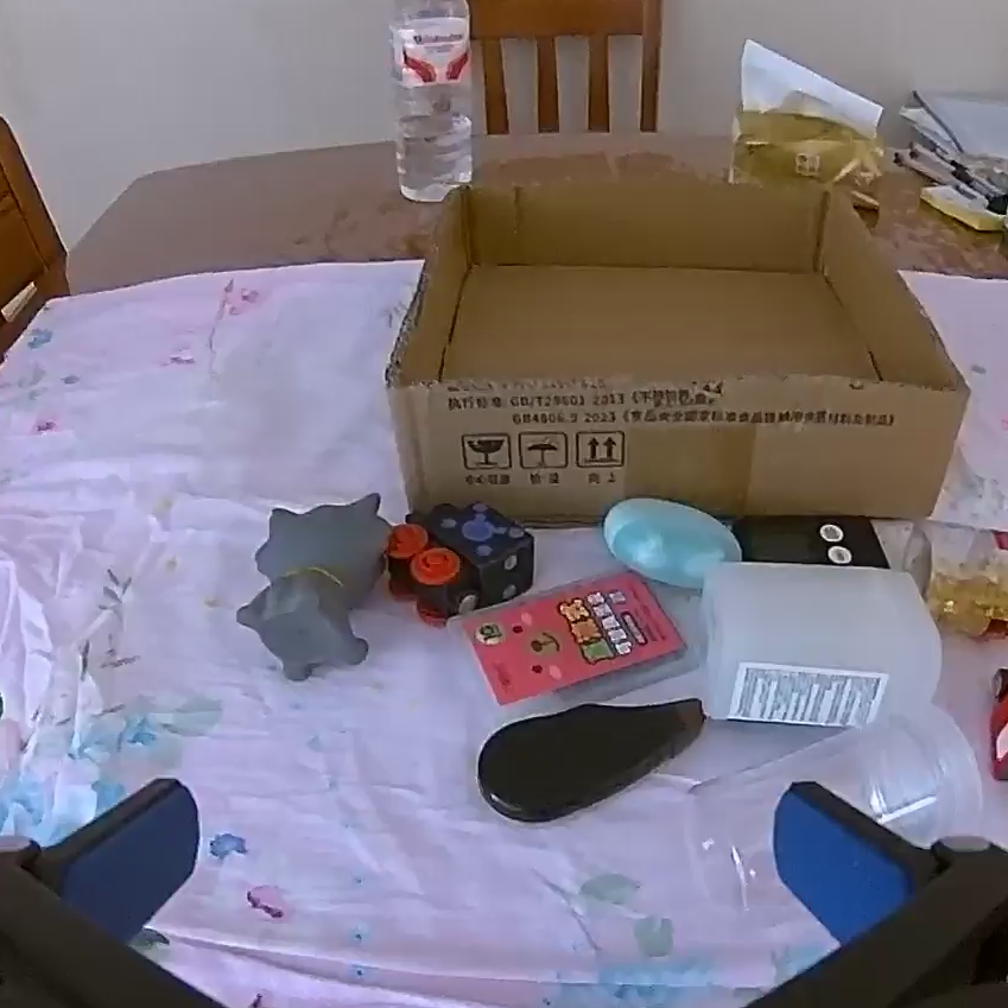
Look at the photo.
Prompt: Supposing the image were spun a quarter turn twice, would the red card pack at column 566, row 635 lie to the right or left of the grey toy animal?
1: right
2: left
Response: 2

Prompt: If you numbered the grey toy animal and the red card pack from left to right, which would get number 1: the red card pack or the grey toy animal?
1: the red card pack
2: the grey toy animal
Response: 2

